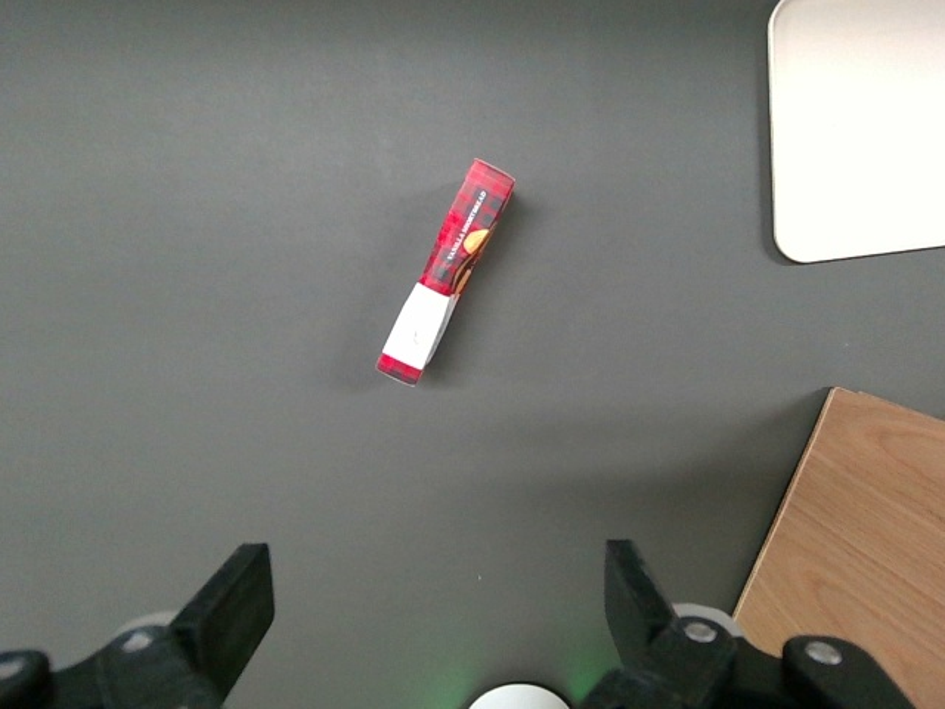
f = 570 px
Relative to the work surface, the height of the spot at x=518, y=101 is 0.000 metres.
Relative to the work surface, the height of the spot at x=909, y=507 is 0.157 metres.
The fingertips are 0.471 metres off the work surface.
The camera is 0.622 metres above the work surface.
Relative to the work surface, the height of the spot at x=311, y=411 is 0.000 metres.
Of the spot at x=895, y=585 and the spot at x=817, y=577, the spot at x=817, y=577 is lower.
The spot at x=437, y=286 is 0.104 metres above the work surface.
